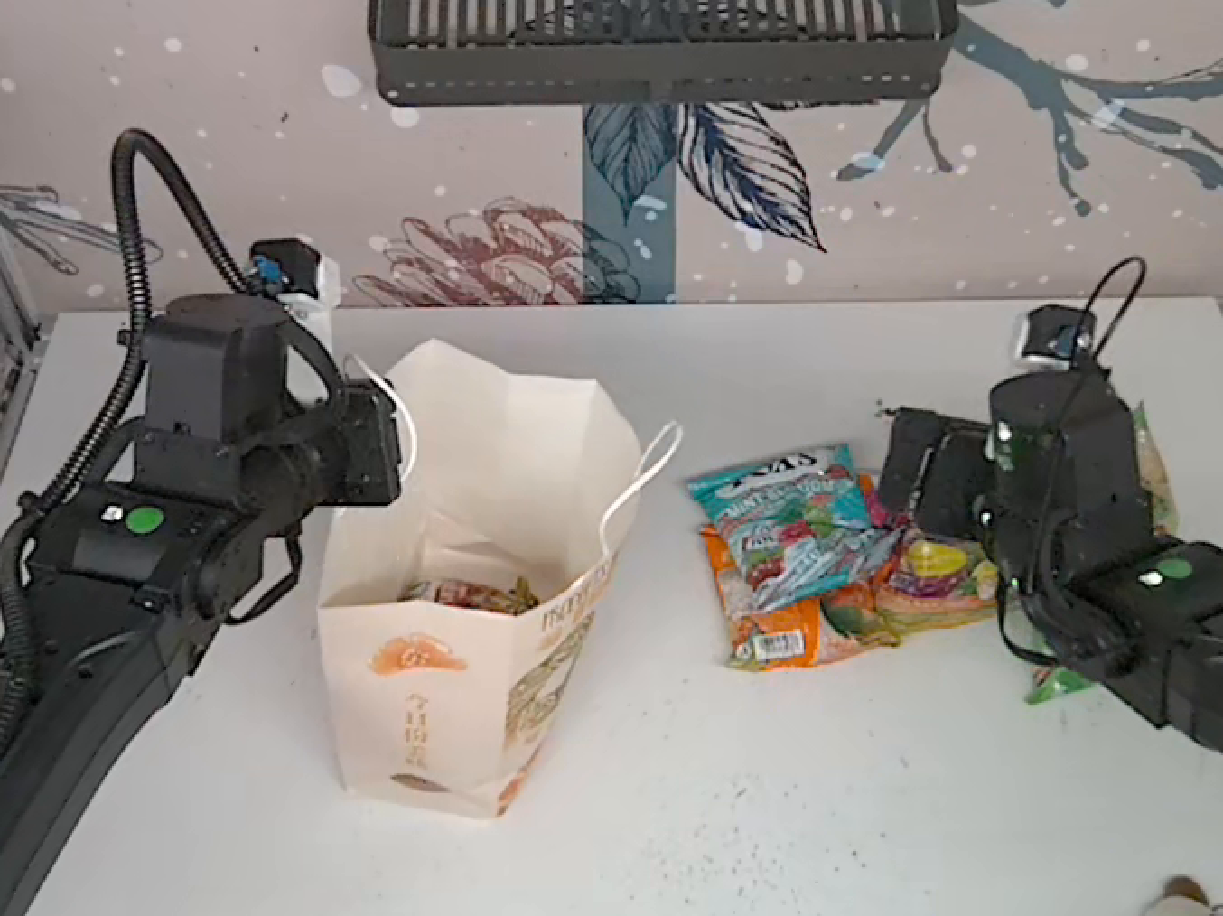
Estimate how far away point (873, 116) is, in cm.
111.9
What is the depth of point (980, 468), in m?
0.77
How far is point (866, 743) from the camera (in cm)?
95.9
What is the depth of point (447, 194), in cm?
117.5
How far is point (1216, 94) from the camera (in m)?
1.09
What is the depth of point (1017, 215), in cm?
119.8
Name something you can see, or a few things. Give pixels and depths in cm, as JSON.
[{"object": "black hanging metal shelf", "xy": [488, 4], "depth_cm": 95.8}]
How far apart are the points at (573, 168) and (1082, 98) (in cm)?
43.4
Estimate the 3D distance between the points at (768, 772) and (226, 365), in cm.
53.7
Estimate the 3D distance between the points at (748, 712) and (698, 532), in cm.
16.1
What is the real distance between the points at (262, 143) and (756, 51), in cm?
42.3
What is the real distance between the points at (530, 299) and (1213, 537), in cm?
63.1
